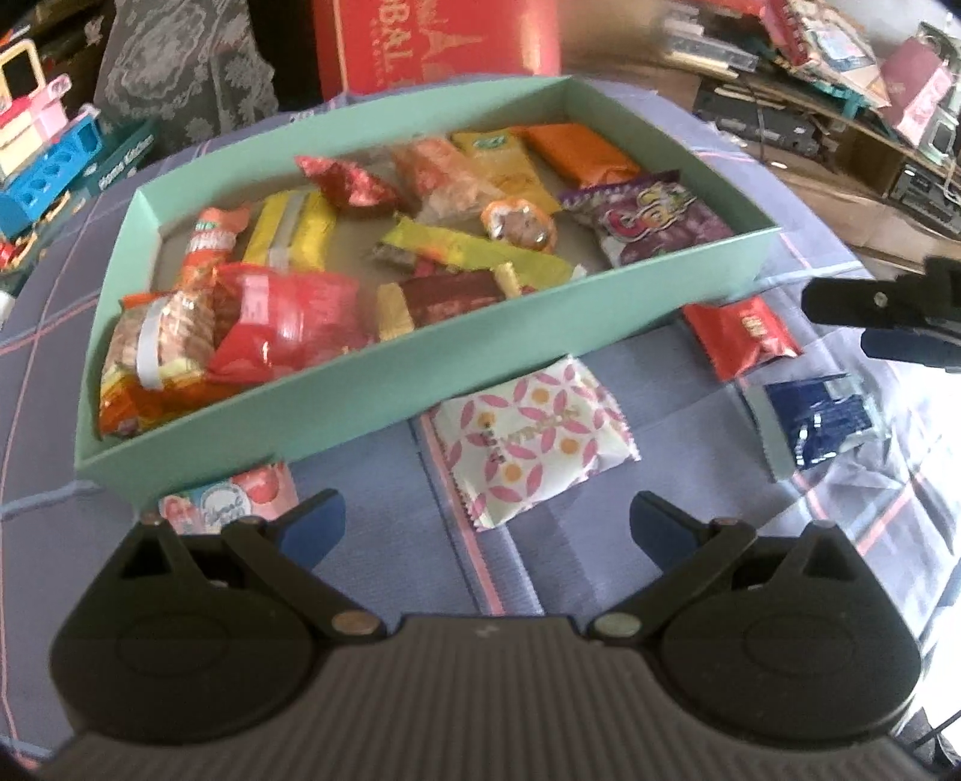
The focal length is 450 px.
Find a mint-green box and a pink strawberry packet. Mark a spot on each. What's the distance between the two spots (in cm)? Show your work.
Mint-green box: at (298, 416), depth ≈ 16.6 cm
Pink strawberry packet: at (522, 440), depth ≈ 18.9 cm
Gap across the image ≈ 9.0 cm
Depth gap = 18.9 - 16.6 = 2.3 cm
Total distance = √(gap across the image² + depth gap²) = √(9.0² + 2.3²) = 9.3 cm
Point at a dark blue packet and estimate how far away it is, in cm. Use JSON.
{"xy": [809, 421], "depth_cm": 19.0}
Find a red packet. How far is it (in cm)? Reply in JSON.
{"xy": [742, 334], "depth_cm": 21.3}
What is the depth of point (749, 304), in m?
0.226
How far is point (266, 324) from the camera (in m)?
0.177
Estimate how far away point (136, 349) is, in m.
0.152
